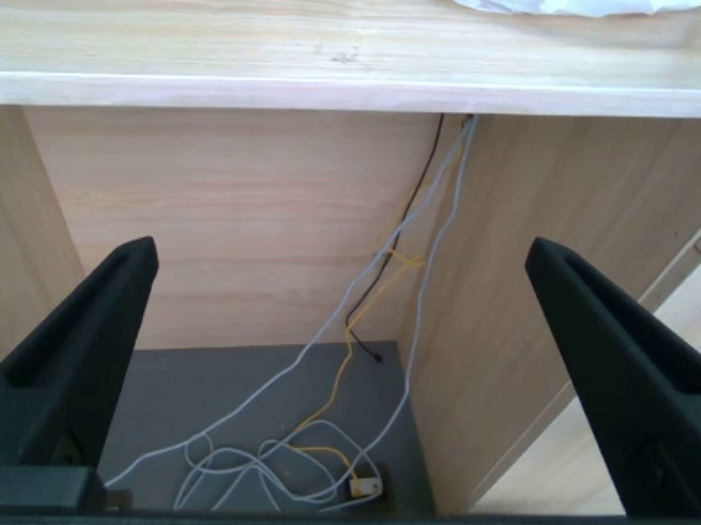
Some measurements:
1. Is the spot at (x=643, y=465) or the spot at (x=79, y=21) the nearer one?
the spot at (x=643, y=465)
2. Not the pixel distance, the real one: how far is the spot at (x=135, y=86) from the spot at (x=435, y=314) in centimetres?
~83.1 cm
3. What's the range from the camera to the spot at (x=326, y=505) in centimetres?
~102.2 cm
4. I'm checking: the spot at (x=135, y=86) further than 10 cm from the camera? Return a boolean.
true
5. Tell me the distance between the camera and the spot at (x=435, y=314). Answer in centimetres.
~101.8 cm
